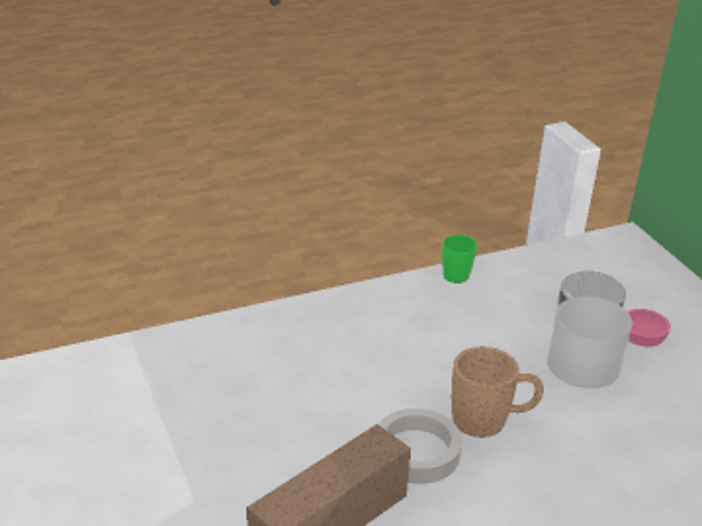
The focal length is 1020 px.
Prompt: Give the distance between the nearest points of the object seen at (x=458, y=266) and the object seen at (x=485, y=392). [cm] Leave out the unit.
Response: 24.3

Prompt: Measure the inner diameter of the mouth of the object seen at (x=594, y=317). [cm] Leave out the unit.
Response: 8.5

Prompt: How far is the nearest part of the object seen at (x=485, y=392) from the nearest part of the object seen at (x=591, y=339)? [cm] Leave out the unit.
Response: 8.4

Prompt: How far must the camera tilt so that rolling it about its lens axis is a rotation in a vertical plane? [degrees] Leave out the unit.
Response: 34

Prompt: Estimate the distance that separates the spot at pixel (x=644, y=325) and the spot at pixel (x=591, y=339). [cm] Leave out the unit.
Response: 17.6

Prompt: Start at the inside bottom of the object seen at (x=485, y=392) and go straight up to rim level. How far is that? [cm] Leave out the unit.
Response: 7.6

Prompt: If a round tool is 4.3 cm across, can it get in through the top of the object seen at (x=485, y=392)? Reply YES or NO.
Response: YES

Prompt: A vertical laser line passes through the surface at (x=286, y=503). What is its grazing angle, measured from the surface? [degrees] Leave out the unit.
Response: 90

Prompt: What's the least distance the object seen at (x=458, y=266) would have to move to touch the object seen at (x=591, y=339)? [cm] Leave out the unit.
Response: 17.4

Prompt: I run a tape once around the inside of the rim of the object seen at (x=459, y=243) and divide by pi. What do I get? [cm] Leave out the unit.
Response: 4.5

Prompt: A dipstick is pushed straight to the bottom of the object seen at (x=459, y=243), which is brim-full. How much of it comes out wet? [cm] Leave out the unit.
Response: 5.2

